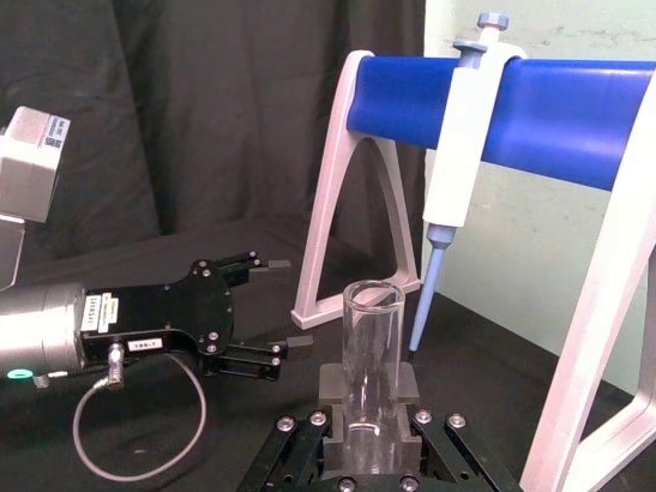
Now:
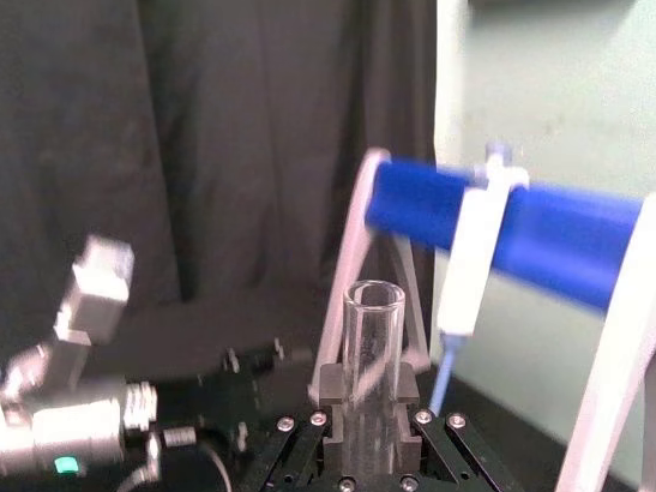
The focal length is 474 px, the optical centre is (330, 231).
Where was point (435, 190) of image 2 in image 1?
[422, 80]
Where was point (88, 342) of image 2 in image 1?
[22, 224]
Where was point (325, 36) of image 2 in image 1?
out of view
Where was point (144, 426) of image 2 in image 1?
[103, 329]
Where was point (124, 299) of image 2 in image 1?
[57, 170]
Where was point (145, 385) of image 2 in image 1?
[106, 292]
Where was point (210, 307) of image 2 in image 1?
[191, 239]
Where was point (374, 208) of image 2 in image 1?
[357, 109]
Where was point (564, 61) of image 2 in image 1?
out of view
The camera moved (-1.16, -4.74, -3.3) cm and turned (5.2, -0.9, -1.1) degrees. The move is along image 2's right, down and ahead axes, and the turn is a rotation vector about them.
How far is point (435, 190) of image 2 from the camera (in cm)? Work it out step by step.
Same point in image 1: (422, 80)
Lens distortion: small
Without the rotation = (422, 80) rotated by (-5.2, 0.9, 1.1) degrees = (430, 128)
Shift in y = 128 - 190 = -62 px
Pixels from centre = 128 - 231 = -103 px
Depth = (focal length * move down - pixels from centre * move ahead) / shift = (474 * (-4.74) - (-103) * (-3.3)) / (-62) = (-2246.76 - 339.9) / (-62) = -2586.66 / (-62) = 41.7 cm
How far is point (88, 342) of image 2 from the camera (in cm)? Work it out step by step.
Same point in image 1: (22, 224)
Lens distortion: small
Without the rotation = (22, 224) rotated by (-5.2, 0.9, 1.1) degrees = (32, 261)
Shift in y = 261 - 342 = -81 px
Pixels from centre = 261 - 231 = 30 px
Depth = (focal length * move down - pixels from centre * move ahead) / shift = (474 * (-4.74) - 30 * (-3.3)) / (-81) = (-2246.76 - (-99)) / (-81) = -2147.76 / (-81) = 26.5 cm
